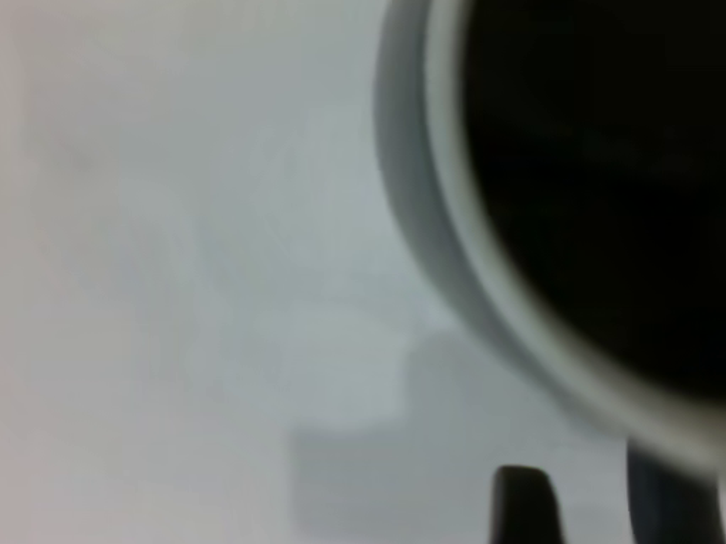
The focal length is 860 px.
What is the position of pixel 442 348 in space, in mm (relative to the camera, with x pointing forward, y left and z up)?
(191, -18, -17)

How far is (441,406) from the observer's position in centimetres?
19.3

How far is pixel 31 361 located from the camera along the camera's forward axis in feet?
0.66

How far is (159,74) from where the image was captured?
18.8 cm

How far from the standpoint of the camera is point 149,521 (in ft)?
0.67

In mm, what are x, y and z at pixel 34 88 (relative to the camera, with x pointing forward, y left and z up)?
(190, 70, 39)

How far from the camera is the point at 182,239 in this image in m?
0.19

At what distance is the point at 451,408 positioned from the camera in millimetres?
193

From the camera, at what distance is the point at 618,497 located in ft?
0.64

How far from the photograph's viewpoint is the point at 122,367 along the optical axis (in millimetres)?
198

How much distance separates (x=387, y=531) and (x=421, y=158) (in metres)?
0.09

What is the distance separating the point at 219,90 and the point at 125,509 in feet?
0.33

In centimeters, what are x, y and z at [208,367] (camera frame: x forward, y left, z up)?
(19.7, 3.5, -2.2)

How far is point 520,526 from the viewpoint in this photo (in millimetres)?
102

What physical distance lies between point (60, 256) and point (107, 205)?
16 millimetres

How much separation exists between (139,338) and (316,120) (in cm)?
6.3

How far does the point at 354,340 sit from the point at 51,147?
0.08m

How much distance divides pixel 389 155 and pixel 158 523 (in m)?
0.10
